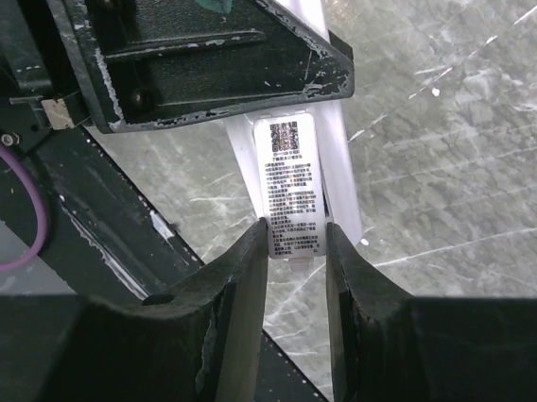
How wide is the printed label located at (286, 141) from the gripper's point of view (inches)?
approximately 0.9in

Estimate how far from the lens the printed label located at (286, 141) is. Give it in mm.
approximately 144mm

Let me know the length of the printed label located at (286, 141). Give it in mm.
approximately 56mm

